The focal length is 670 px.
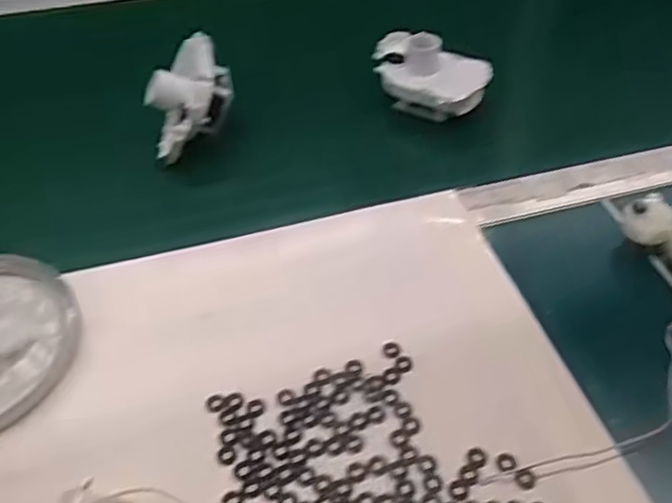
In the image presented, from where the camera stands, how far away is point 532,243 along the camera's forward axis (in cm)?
47.6

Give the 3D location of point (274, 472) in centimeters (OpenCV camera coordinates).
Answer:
(-3.1, 11.2, 34.1)

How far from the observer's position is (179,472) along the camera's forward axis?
13.51 inches

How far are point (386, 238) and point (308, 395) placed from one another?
0.125 metres

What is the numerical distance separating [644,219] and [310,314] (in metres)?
0.221

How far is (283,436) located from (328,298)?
0.314ft

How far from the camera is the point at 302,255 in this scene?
17.37 inches

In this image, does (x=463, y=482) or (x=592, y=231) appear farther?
(x=592, y=231)

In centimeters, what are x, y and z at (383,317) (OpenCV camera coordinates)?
(2.9, 4.0, 40.4)

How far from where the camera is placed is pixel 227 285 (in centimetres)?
42.9

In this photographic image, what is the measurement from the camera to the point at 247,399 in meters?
0.371

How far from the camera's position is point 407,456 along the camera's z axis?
0.342 meters

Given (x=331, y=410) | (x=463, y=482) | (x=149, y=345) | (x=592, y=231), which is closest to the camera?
(x=463, y=482)

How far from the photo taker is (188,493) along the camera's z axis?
1.097ft

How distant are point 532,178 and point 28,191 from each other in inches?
28.90

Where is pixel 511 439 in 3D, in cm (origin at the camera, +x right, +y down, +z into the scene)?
(9.1, 9.8, 34.2)

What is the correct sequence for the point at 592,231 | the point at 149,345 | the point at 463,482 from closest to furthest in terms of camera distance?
the point at 463,482
the point at 149,345
the point at 592,231

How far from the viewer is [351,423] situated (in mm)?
357

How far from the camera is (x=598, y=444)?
0.337m

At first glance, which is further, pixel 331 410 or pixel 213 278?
pixel 213 278

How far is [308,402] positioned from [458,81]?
0.291 meters

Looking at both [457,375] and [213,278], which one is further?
[213,278]

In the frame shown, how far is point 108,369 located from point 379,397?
0.155 m
